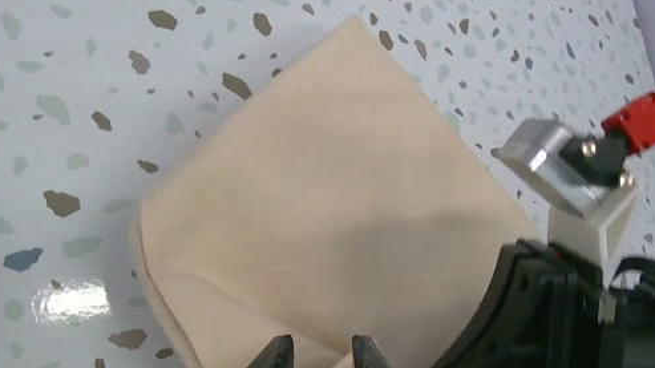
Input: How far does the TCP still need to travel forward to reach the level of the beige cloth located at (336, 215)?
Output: Around 15.5 centimetres forward.
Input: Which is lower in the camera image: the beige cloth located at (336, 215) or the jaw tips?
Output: In the camera image, the jaw tips appear lower than the beige cloth located at (336, 215).
